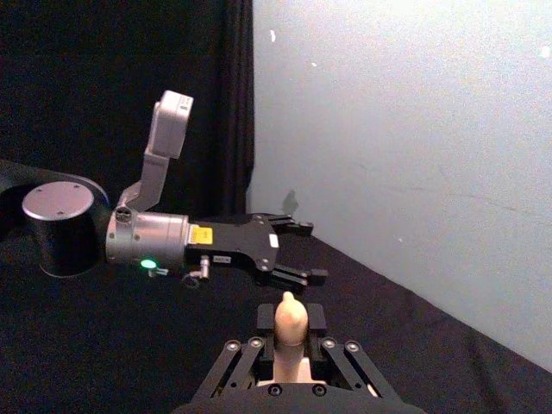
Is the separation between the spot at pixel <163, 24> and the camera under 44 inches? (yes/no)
yes
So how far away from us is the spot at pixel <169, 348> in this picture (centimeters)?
39.2
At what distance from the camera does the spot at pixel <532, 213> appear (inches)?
16.1
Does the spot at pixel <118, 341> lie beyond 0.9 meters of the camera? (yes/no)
no
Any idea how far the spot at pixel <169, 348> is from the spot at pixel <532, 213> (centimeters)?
46.2
